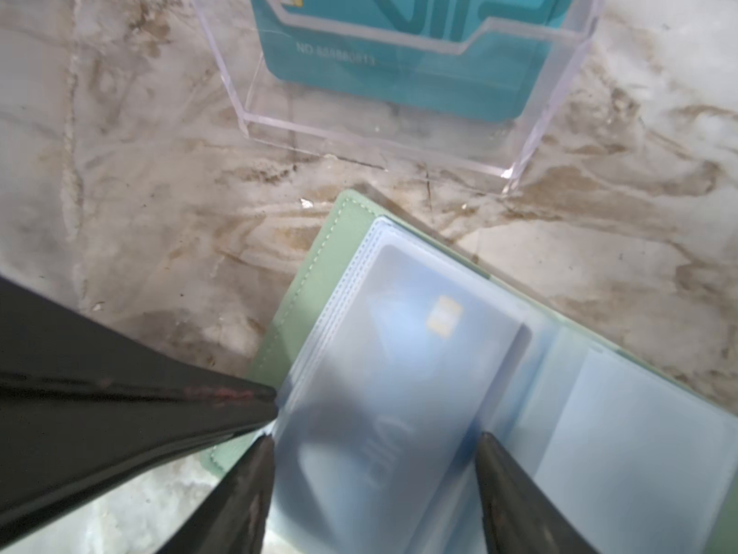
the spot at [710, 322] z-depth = 9.9cm
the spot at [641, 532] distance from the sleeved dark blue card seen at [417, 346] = 8.1cm
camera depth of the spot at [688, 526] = 8.9cm
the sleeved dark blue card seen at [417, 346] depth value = 9.8cm
